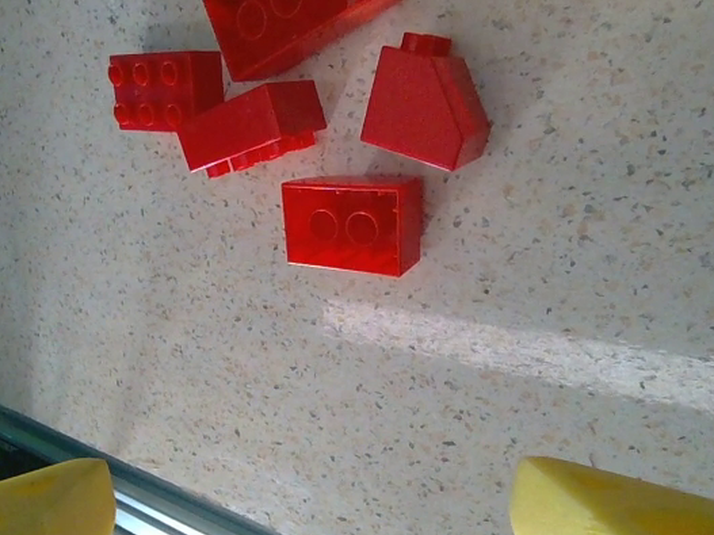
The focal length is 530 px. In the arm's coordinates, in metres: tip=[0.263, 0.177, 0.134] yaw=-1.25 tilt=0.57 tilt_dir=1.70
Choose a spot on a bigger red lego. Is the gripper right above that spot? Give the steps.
Bigger red lego: at (160, 88)
Going straight down, the gripper lands at: (491, 279)
Error right in the picture ≈ -0.137 m
Error up in the picture ≈ 0.067 m
Picture right, in the arm's axes = (cos(yaw), sin(yaw)) = (cos(-1.25), sin(-1.25)) = (0.315, -0.949)
Picture up, in the arm's axes = (-sin(yaw), cos(yaw)) = (0.949, 0.315)
Move = error right * picture right + error up * picture up = -0.137 * (0.315, -0.949) + 0.067 * (0.949, 0.315) = (0.020, 0.151) m
Goal = tip + move = (0.263, 0.177) + (0.020, 0.151) = (0.283, 0.328) m
Distance to move = sqrt(0.020^2 + 0.151^2) = 0.152 m
Lined up (within 0.02 m)? 0.152 >= 0.02, so no
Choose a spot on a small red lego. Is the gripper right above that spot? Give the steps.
Small red lego: at (350, 224)
Going straight down, the gripper lands at: (491, 279)
Error right in the picture ≈ -0.047 m
Error up in the picture ≈ 0.020 m
Picture right, in the arm's axes = (cos(yaw), sin(yaw)) = (cos(-1.25), sin(-1.25)) = (0.315, -0.949)
Picture up, in the arm's axes = (-sin(yaw), cos(yaw)) = (0.949, 0.315)
Move = error right * picture right + error up * picture up = -0.047 * (0.315, -0.949) + 0.020 * (0.949, 0.315) = (0.004, 0.051) m
Goal = tip + move = (0.263, 0.177) + (0.004, 0.051) = (0.267, 0.228) m
Distance to move = sqrt(0.004^2 + 0.051^2) = 0.051 m
Lined up (within 0.02 m)? 0.051 >= 0.02, so no
